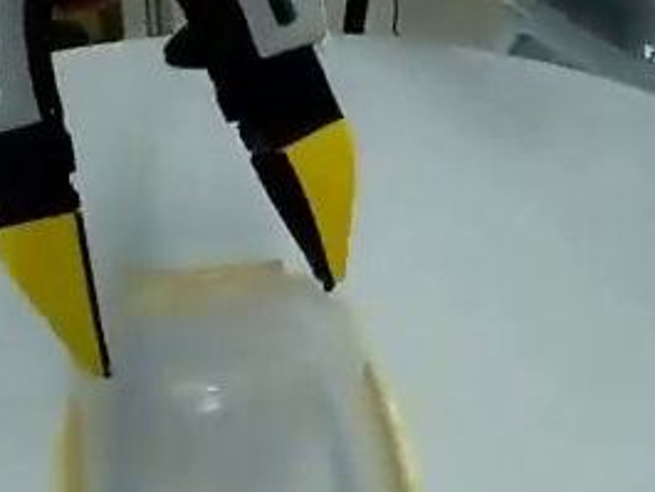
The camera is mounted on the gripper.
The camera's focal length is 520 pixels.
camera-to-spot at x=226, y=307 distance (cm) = 27.9
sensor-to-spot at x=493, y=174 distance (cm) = 41.1
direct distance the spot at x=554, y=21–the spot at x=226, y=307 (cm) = 114.6
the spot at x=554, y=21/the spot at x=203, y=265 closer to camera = spot at x=203, y=265
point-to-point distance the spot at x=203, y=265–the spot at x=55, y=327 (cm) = 18.3
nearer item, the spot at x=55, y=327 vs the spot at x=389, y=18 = spot at x=55, y=327
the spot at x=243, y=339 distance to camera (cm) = 26.5
